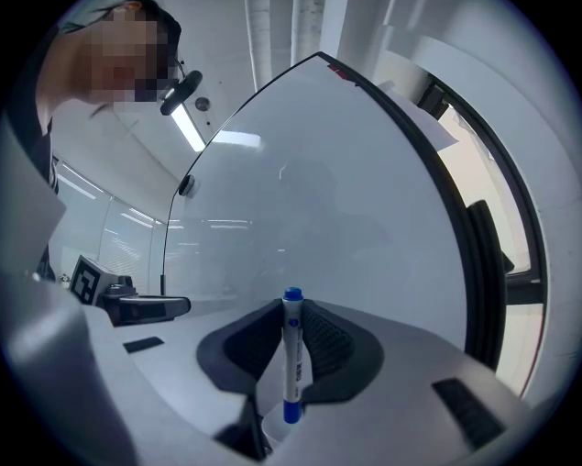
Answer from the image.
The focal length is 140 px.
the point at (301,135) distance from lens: 19.7 centimetres.
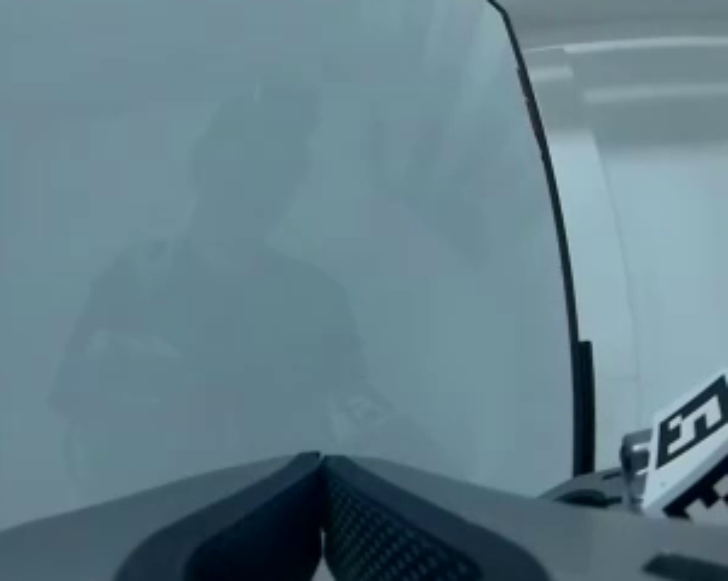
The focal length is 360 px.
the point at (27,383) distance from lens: 11.6 centimetres.
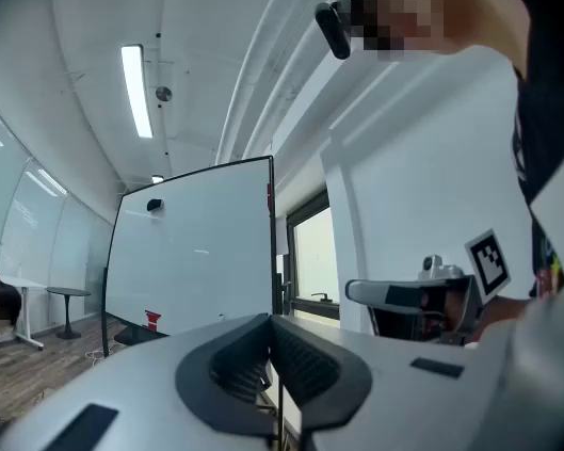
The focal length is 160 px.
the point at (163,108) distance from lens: 167.0 centimetres.
